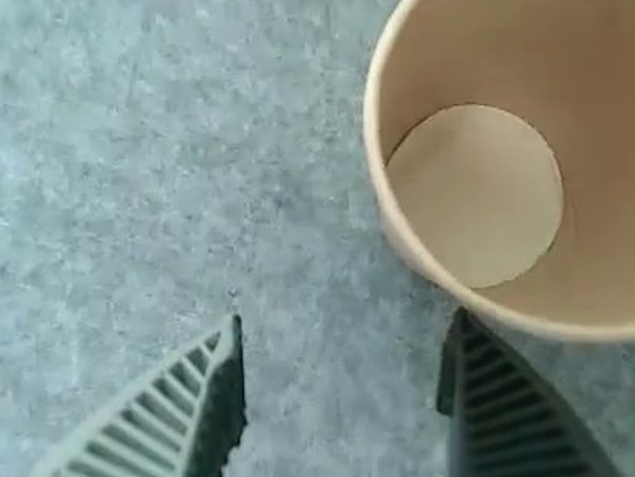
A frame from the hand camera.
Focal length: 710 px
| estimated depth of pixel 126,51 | 21 centimetres |
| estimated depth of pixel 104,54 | 21 centimetres |
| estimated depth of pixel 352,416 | 20 centimetres |
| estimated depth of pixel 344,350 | 20 centimetres |
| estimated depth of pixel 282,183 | 21 centimetres |
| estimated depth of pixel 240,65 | 21 centimetres |
